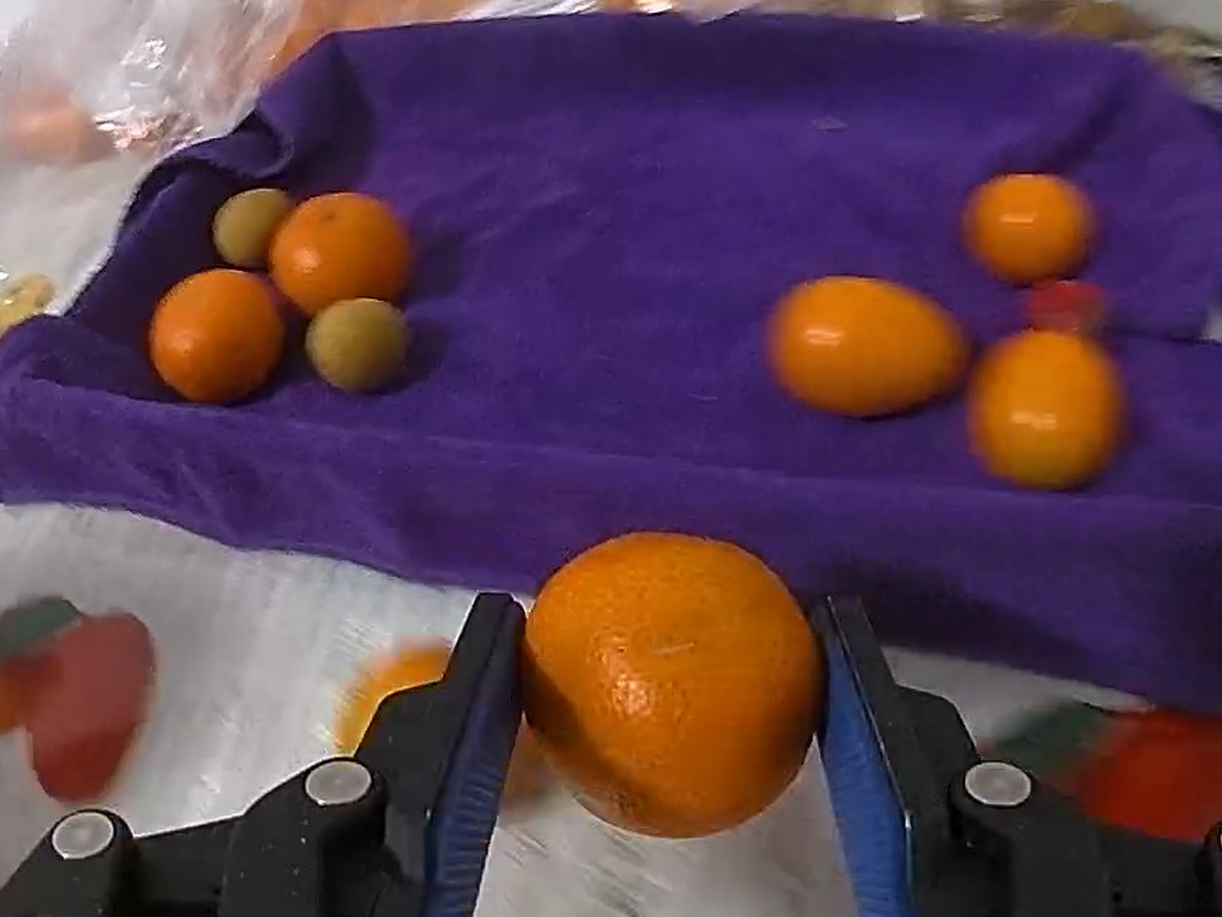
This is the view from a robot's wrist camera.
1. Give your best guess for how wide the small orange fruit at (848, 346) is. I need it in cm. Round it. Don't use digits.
three centimetres
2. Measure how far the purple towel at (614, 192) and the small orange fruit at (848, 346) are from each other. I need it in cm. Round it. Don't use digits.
twelve centimetres
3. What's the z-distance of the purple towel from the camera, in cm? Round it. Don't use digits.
twenty-seven centimetres
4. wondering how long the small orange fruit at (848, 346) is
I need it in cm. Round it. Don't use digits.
five centimetres
